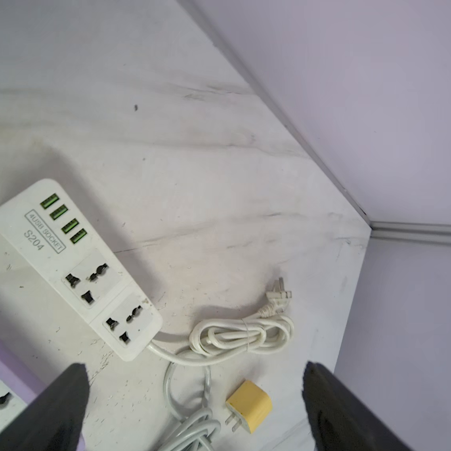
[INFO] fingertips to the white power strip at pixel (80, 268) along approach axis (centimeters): 11.2
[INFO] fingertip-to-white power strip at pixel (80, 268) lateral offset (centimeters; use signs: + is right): -9.5
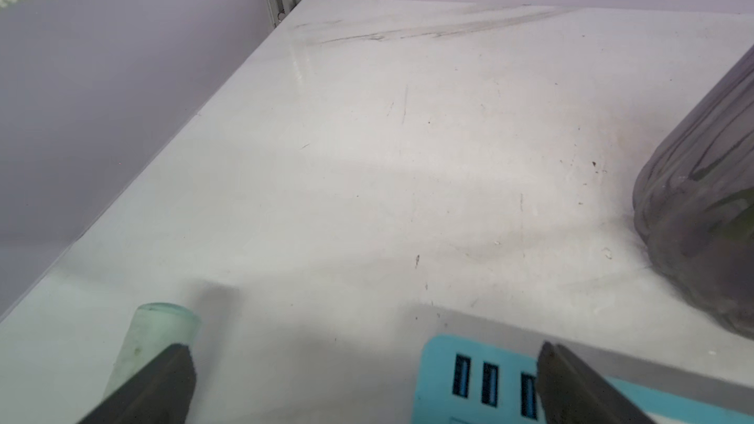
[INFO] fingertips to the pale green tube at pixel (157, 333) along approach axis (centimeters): 3.2
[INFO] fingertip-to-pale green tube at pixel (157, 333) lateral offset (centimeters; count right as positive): -8.3
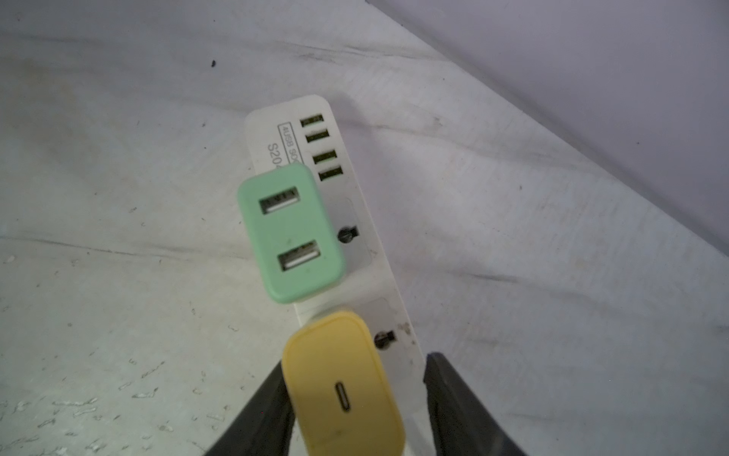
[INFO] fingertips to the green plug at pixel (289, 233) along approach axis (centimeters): 1.0
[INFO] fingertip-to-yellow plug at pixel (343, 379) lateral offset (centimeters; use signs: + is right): -0.6
